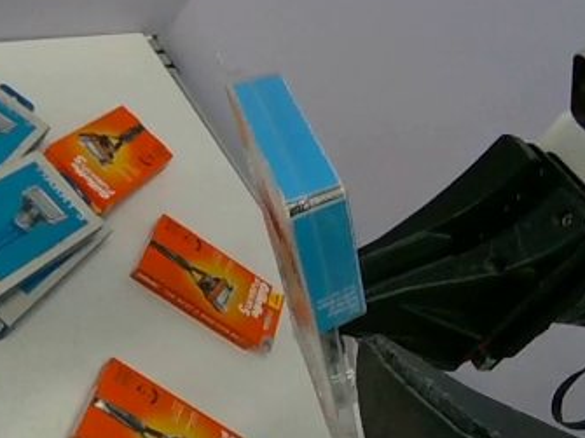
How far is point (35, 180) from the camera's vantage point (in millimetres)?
704

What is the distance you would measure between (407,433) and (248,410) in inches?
28.21

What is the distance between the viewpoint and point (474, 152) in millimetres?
913

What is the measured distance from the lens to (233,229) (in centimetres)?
96.0

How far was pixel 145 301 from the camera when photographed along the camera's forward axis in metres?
0.796

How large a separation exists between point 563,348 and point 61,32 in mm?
787

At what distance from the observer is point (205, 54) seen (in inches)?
43.61

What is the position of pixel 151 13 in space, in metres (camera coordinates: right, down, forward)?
(-0.219, -0.317, 1.060)

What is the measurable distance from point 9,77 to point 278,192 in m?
0.735

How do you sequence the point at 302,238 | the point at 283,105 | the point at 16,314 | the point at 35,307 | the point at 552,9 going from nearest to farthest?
the point at 302,238
the point at 283,105
the point at 16,314
the point at 35,307
the point at 552,9

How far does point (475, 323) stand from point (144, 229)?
590 millimetres

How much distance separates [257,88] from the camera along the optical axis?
0.268 meters

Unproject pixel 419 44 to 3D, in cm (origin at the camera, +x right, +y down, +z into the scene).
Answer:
(15.8, -21.9, 91.5)

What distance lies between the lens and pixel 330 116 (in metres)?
1.011

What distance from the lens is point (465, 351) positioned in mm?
341

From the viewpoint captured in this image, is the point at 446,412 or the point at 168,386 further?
the point at 168,386

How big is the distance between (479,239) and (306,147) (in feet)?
0.432

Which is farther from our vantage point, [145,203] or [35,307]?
[145,203]

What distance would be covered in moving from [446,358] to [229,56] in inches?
32.41

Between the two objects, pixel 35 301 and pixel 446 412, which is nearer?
pixel 446 412

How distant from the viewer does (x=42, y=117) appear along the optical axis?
0.804m

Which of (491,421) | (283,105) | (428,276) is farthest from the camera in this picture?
(428,276)

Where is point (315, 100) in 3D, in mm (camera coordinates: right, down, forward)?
(30, -170, 1019)
